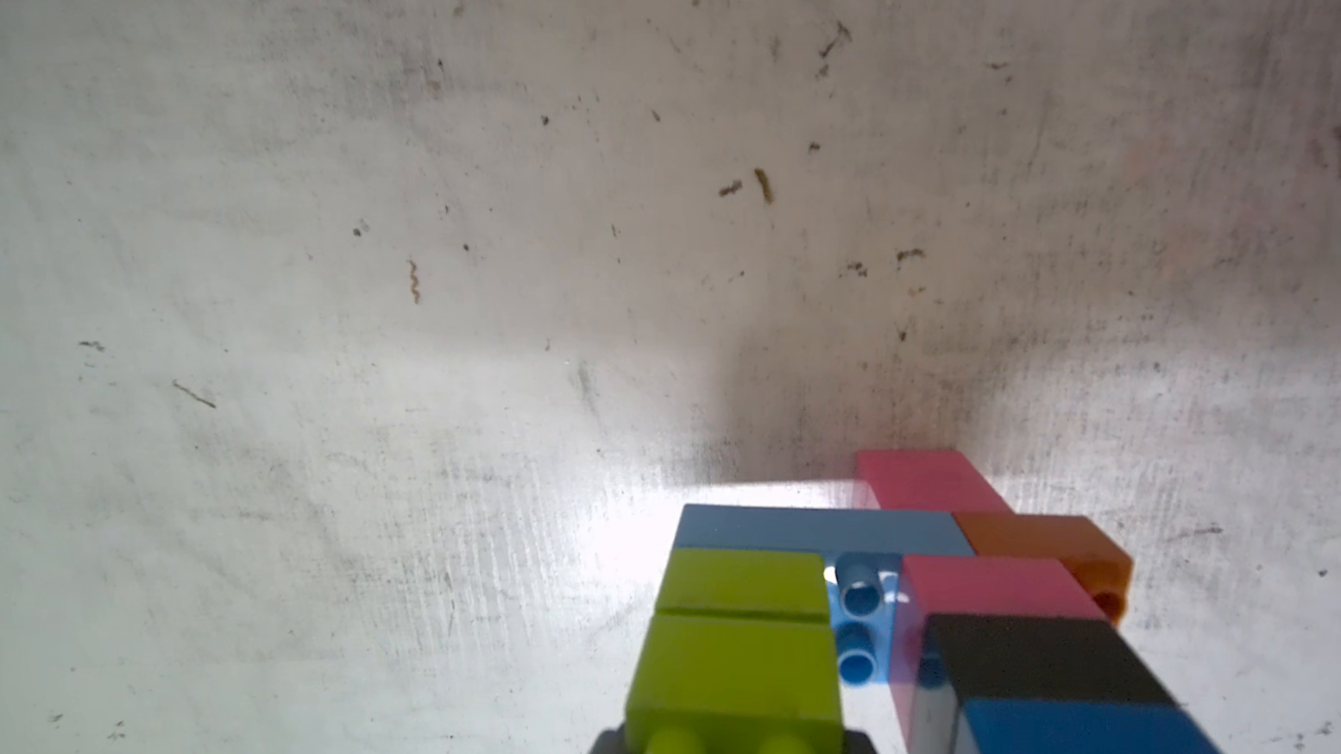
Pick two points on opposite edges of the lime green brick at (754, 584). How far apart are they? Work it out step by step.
True size ≈ 3.0 cm
Endpoints: (664, 578), (826, 590)
Size in pixels = √((826 - 664)² + (590 - 578)²) = 162 px
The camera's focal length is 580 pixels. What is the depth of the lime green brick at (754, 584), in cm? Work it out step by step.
Depth = focal length · true size / size in pixels = 580 · 3.0 / 162 = 10.7 cm
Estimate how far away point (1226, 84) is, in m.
0.143
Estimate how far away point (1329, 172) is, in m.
0.150
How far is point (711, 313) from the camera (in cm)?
16.0
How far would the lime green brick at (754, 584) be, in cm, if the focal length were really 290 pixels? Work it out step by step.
Depth = focal length · true size / size in pixels = 290 · 3.0 / 162 = 5.4 cm
